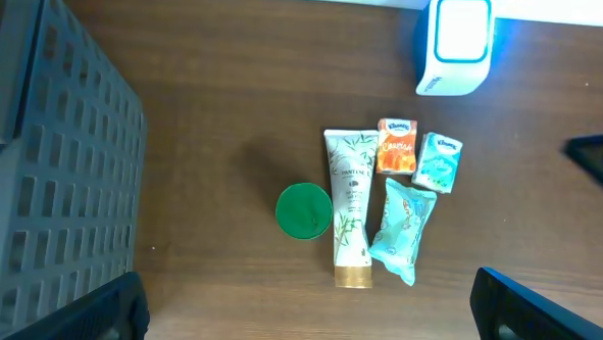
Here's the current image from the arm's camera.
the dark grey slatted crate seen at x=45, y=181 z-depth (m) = 0.250
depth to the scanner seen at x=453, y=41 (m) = 0.431
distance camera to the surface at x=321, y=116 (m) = 0.486
